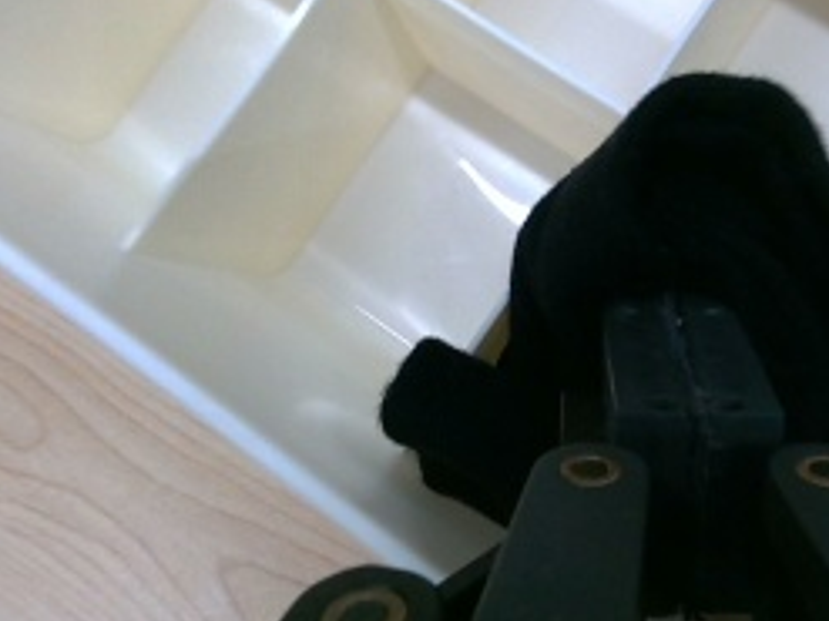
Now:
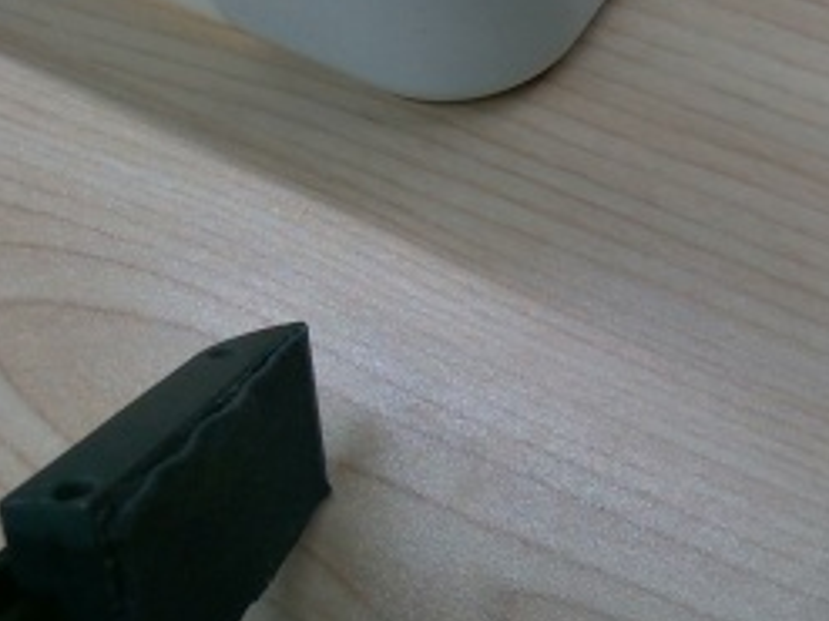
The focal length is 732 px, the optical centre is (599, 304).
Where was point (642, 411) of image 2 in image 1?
out of view
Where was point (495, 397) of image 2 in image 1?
out of view
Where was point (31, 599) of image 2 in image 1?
on the gripper
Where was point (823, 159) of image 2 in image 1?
out of view
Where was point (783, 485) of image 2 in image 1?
out of view
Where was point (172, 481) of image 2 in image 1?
on the gripper
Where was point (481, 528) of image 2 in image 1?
out of view
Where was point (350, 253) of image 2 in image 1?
out of view
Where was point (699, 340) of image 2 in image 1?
out of view
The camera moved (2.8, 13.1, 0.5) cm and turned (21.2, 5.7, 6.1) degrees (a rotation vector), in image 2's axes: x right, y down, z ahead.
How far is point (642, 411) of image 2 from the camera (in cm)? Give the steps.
Match in image 1: out of view, so can't triangulate
Estimated depth ≈ 10.1 cm
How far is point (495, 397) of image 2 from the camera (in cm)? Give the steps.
Match in image 1: out of view, so can't triangulate
Estimated depth ≈ 10.2 cm
